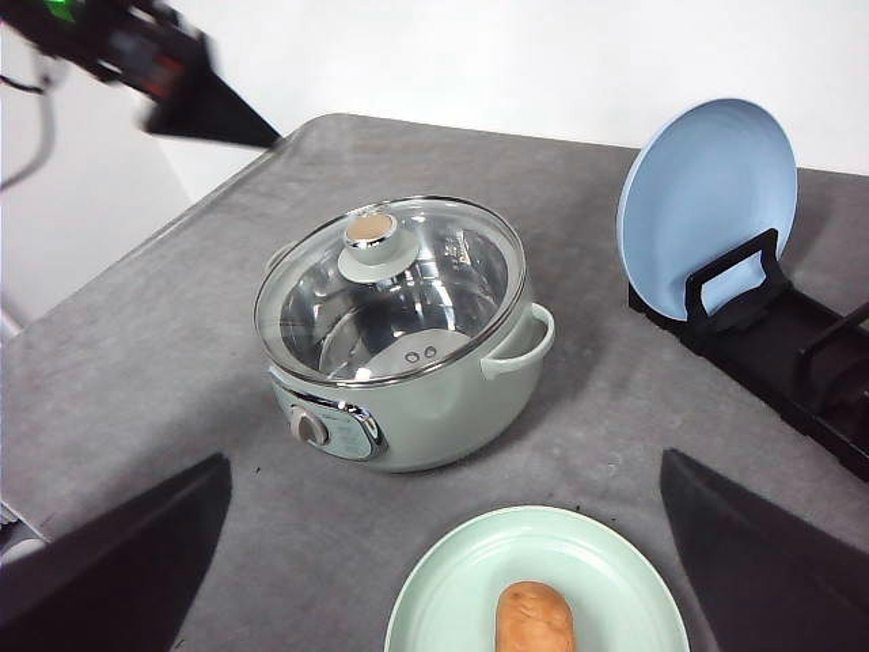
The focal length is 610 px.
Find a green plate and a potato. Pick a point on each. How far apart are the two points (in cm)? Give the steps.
Green plate: pixel (619, 601), depth ≈ 43.4 cm
Potato: pixel (532, 618), depth ≈ 39.5 cm
Difference across the image ≈ 6.7 cm
Depth difference = 43.4 - 39.5 = 3.9 cm
Distance = √(difference across the image² + depth difference²) = √(6.7² + 3.9²) = 7.8 cm
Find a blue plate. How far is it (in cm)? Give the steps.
Location: (710, 184)
Opposite edges: (622, 258), (789, 144)
Apparent size = √((789 - 622)² + (258 - 144)²) = 202 px
Physical size ≈ 19.3 cm
Depth = focal length × physical size / apparent size = 610 × 19.3 / 202 = 58.3 cm
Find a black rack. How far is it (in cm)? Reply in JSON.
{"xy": [807, 353], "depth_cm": 47.4}
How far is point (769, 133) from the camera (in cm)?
56.0
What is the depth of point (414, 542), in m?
0.503
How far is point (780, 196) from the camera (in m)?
0.587
